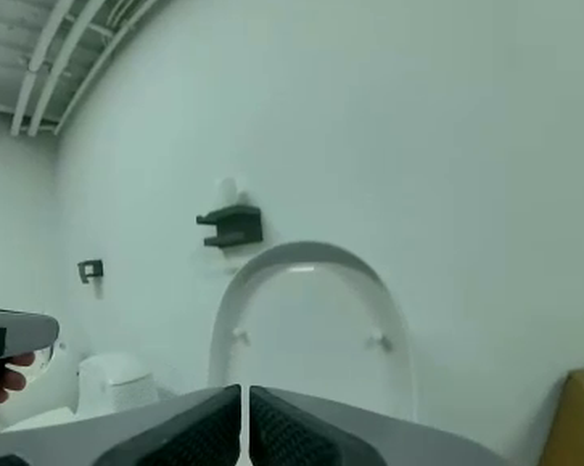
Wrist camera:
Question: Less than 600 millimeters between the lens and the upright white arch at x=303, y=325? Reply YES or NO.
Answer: YES

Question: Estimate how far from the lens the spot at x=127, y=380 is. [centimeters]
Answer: 59.4 centimeters

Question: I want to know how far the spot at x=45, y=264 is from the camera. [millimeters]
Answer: 1499 millimeters

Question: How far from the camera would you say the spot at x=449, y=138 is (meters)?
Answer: 0.483 meters

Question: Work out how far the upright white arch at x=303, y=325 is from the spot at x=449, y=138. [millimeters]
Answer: 487 millimeters

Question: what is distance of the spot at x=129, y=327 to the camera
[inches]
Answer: 38.9 inches

